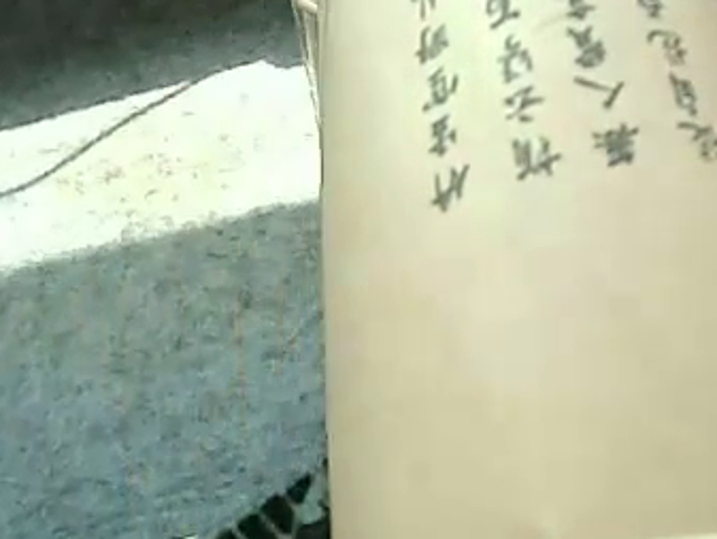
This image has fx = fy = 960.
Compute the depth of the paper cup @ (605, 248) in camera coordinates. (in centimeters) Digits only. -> 9.7
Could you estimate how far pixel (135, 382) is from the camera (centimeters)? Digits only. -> 37.6
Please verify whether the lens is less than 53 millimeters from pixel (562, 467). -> no
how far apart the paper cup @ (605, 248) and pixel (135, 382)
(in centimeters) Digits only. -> 30.5
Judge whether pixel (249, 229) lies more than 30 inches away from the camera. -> no
